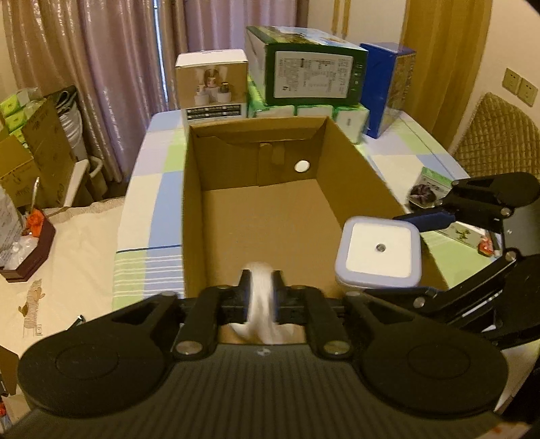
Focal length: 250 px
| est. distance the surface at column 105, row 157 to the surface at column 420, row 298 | 175.6 cm |
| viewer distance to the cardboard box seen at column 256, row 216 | 39.1 cm |
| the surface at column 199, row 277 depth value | 25.7 cm |
